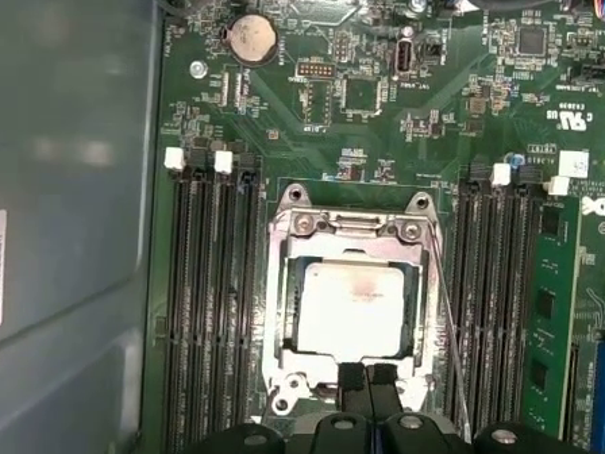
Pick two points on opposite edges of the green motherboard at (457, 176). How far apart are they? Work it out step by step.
Physical size ≈ 18.5 cm
Opposite edges: (457, 3), (457, 422)
Size in the image = 422 - 3 = 419 px
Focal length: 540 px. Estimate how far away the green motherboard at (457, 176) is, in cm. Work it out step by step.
Distance = focal length × physical size / size in the image = 540 × 18.5 / 419 = 23.8 cm
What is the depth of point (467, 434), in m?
0.233
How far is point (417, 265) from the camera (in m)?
0.231
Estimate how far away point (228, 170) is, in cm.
22.0
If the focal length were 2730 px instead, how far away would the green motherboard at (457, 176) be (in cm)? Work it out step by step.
Distance = focal length × physical size / size in the image = 2730 × 18.5 / 419 = 120.5 cm
